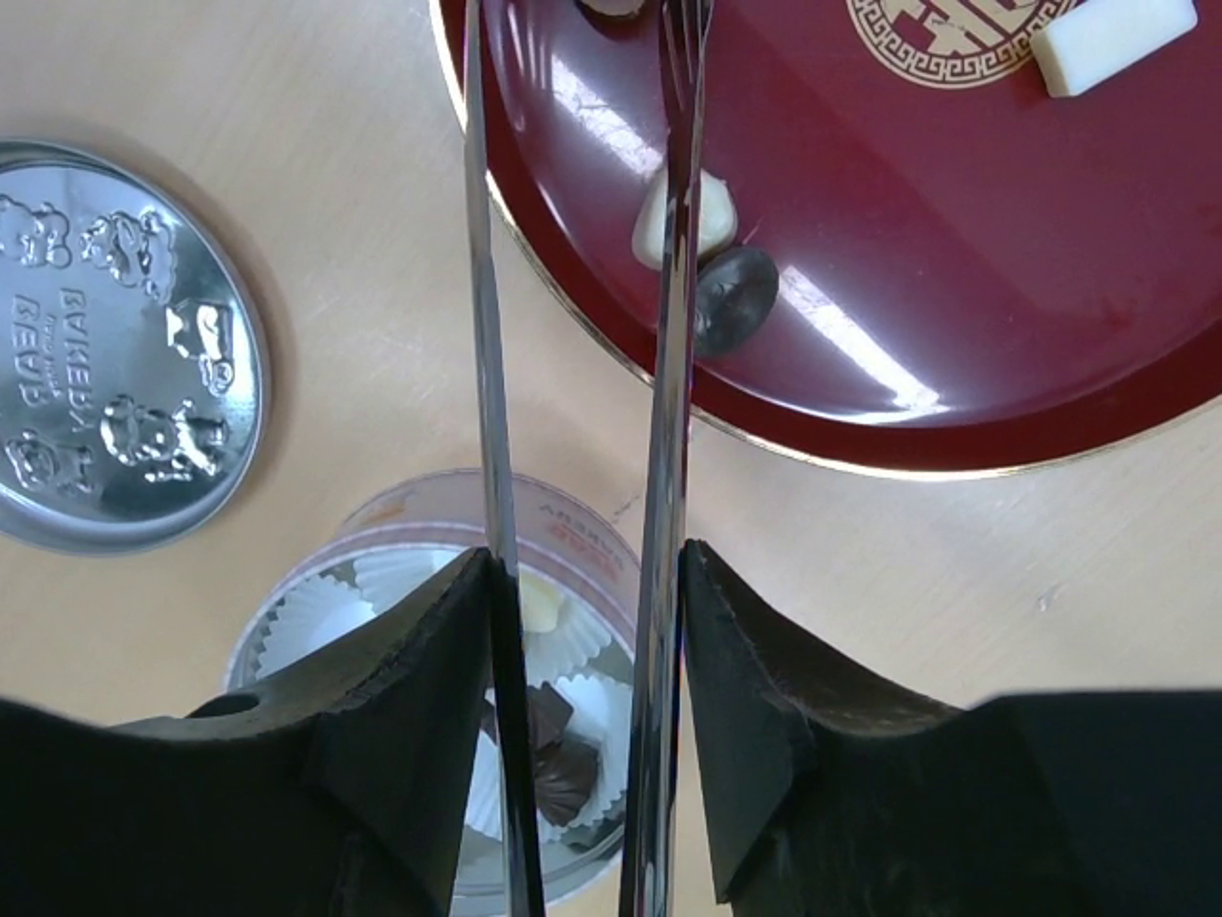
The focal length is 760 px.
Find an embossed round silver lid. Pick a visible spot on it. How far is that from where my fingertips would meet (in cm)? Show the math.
Where the fingertips would meet: pixel (588, 562), depth ≈ 14.9 cm
Embossed round silver lid: pixel (134, 383), depth ≈ 25.8 cm
Ahead = object depth − fingertip depth = 25.8 − 14.9 = 10.9 cm
Right of the fingertips ≈ -16.1 cm
Down from the fingertips ≈ -4.7 cm
Distance = √(ahead² + right² + down²) = √(10.9² + (-16.1)² + (-4.7)²) = 20.0 cm
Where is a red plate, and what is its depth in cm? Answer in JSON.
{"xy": [995, 249], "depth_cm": 23.8}
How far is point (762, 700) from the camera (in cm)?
7.4
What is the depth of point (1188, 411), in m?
0.228
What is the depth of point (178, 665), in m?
0.292
